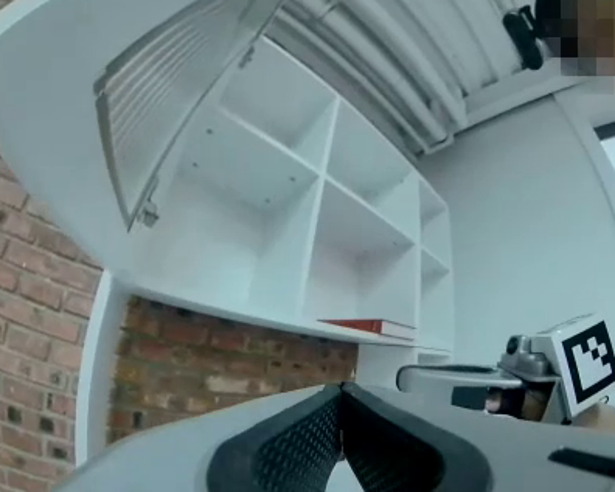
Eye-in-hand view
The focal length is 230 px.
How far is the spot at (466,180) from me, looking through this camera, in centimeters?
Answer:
I'd say 126.9 cm.
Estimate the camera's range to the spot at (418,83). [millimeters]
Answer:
Approximately 1267 mm.
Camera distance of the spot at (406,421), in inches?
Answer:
Looks like 2.5 in.
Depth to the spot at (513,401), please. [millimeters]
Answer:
Around 120 mm.
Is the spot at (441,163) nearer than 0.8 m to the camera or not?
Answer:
No
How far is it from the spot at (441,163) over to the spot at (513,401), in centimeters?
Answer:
It's about 170.1 cm.
